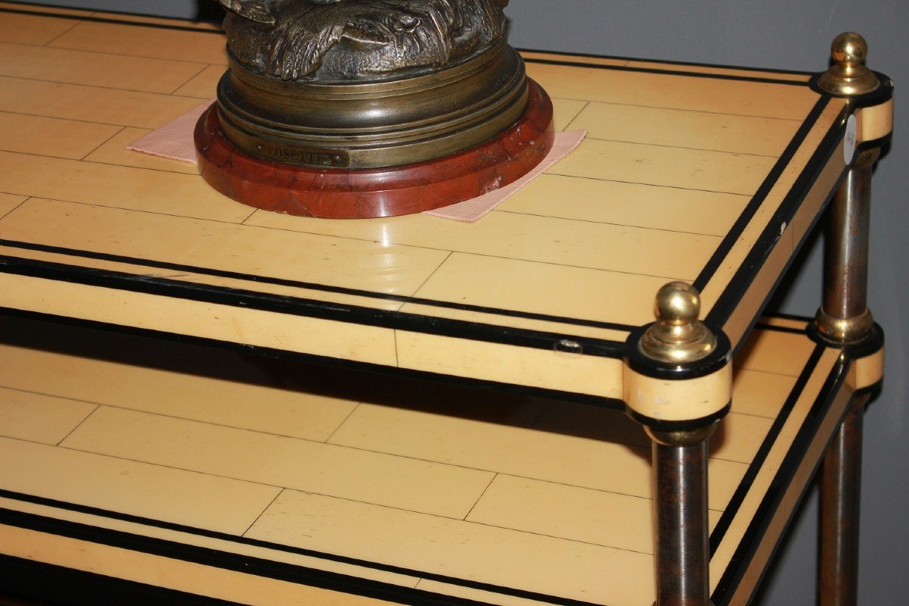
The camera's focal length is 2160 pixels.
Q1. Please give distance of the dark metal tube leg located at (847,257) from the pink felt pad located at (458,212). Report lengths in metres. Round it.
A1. 0.3 m.

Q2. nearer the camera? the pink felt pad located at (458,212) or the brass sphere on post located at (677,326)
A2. The brass sphere on post.

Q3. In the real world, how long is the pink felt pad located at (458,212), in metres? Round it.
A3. 0.3 m.

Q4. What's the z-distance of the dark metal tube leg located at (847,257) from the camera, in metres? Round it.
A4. 1.4 m.

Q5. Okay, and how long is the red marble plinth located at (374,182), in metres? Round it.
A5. 0.2 m.

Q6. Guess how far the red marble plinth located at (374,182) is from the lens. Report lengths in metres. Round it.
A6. 1.2 m.

